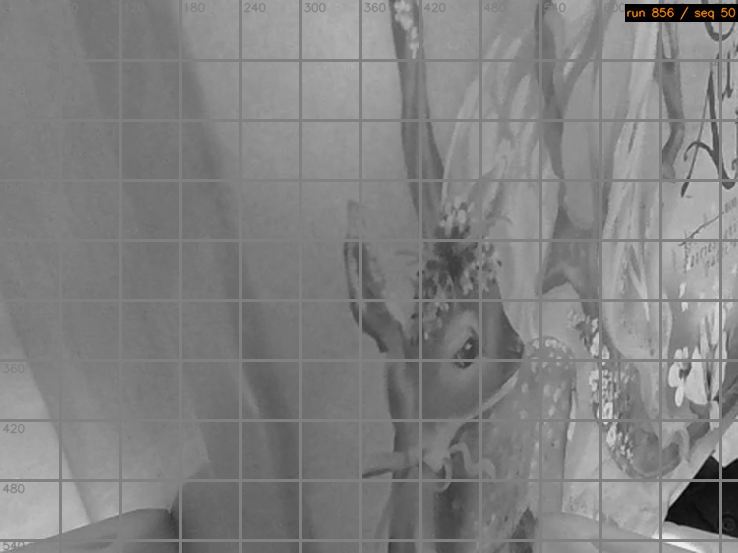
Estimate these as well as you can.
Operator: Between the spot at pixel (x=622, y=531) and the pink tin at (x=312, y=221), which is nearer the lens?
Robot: pink tin at (x=312, y=221)
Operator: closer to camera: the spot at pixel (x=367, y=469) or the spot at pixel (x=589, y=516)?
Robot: spot at pixel (x=367, y=469)
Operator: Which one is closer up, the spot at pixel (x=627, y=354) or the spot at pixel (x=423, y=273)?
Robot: spot at pixel (x=423, y=273)
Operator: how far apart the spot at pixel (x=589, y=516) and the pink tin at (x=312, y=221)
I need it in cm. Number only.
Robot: 7.8
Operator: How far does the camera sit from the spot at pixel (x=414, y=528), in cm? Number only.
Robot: 7.2
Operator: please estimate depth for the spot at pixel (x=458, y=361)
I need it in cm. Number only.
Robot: 7.4
